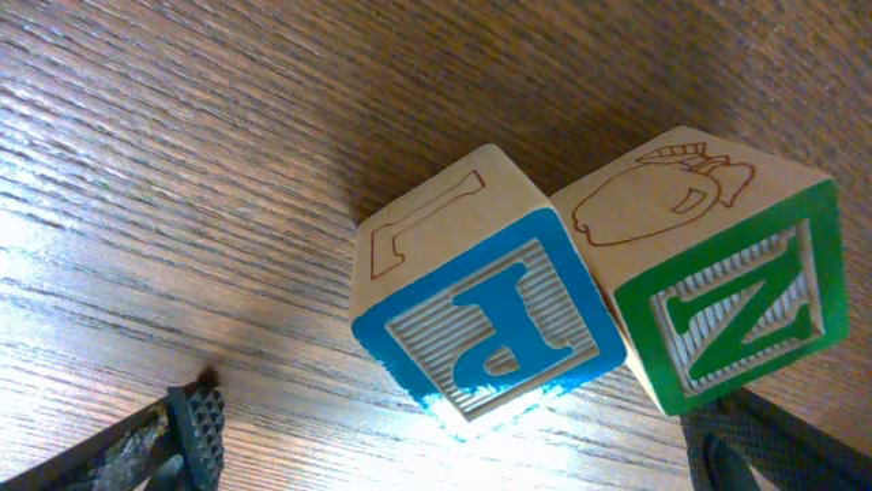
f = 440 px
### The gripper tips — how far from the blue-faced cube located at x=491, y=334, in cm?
4.3 cm

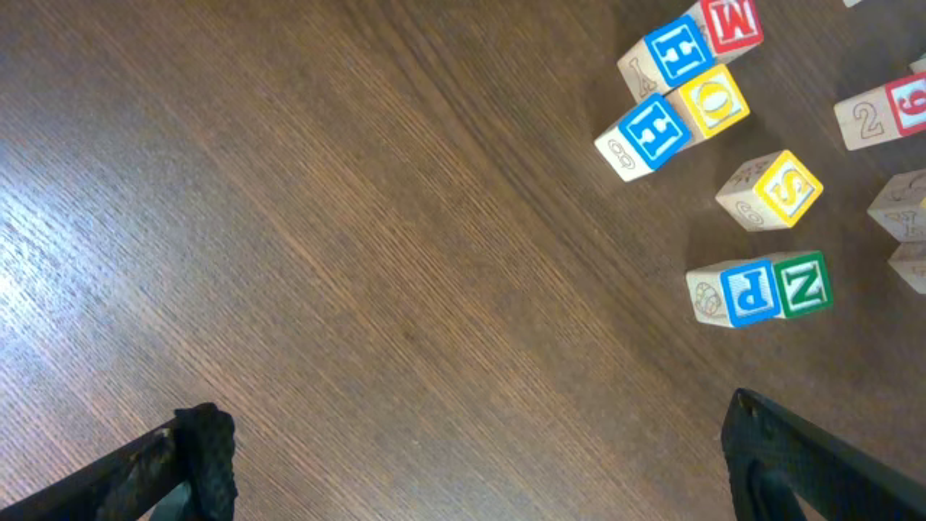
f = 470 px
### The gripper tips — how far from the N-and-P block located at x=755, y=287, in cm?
21.2 cm

